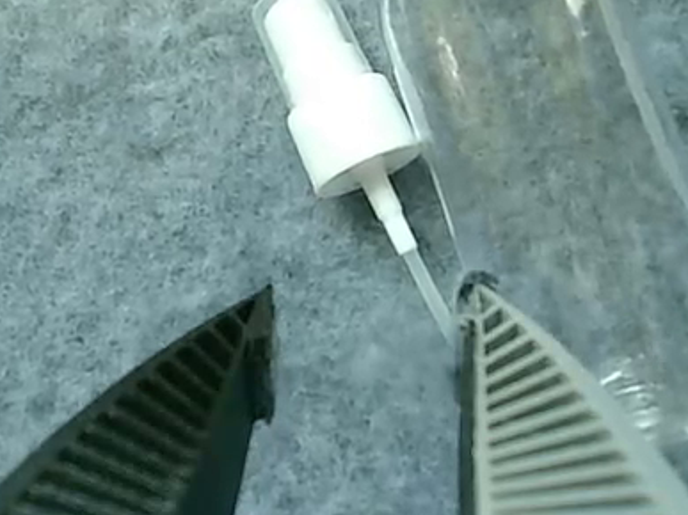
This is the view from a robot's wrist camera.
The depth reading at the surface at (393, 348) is 6.6 inches.
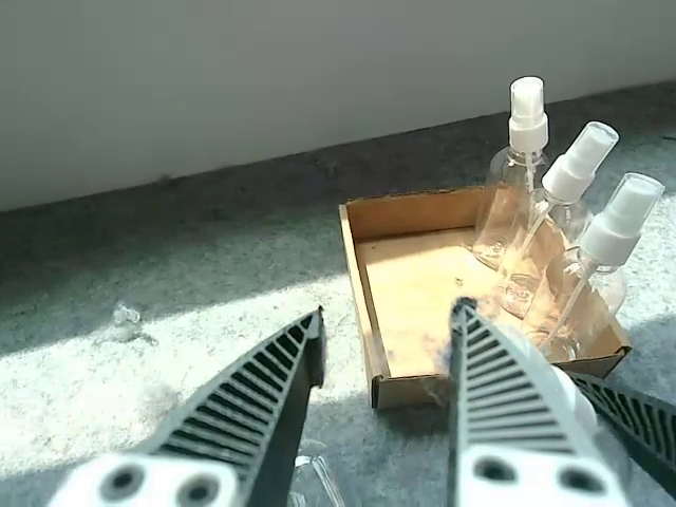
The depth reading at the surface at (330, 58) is 16.8 inches.
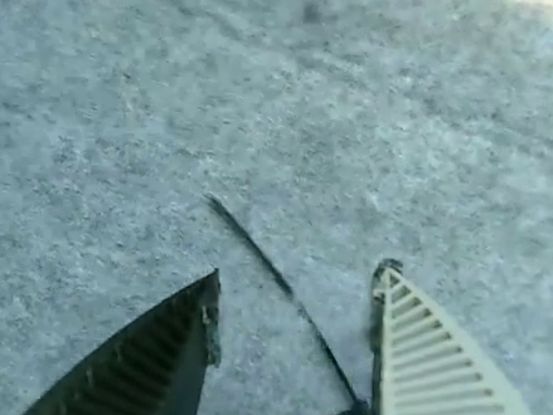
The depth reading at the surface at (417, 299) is 4.7 inches.
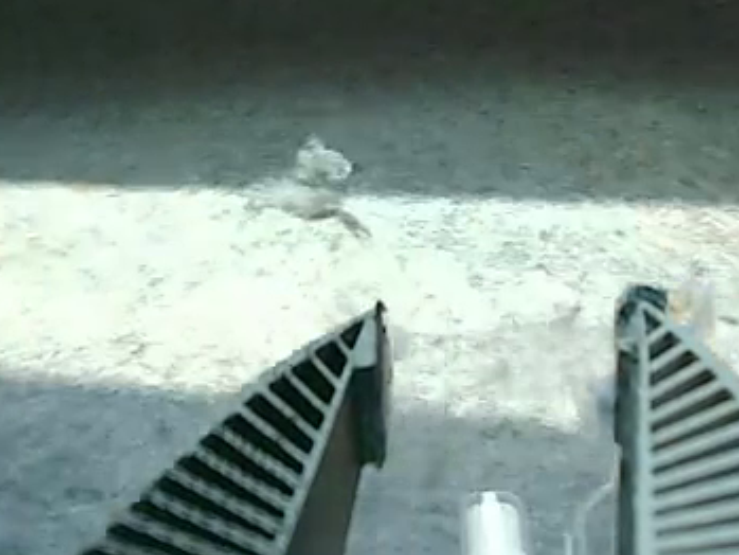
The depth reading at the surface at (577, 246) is 12.7 inches.
